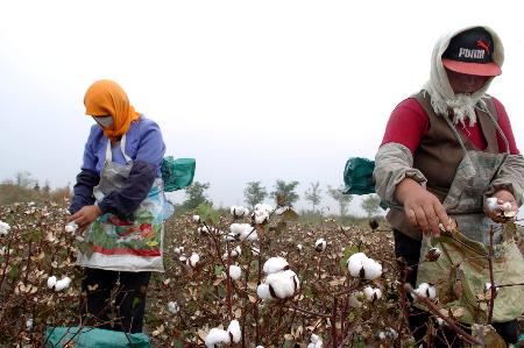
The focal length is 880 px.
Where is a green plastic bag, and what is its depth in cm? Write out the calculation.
Location: (359, 176)
Endpoints: (358, 193), (360, 157)
Size in the image = √((360 − 358)² + (193 − 157)²) = 36 px
Actual size ≈ 18.3 cm
Distance = focal length × actual size / size in the image = 880 × 18.3 / 36 = 447.3 cm
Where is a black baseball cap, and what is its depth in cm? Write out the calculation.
Location: (472, 54)
Endpoints: (447, 47), (500, 66)
Size in the image = √((500 − 447)² + (66 − 47)²) = 56 px
Actual size ≈ 26.0 cm
Distance = focal length × actual size / size in the image = 880 × 26.0 / 56 = 408.6 cm
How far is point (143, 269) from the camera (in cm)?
503.1
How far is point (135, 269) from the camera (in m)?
5.016
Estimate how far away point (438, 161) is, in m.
4.164
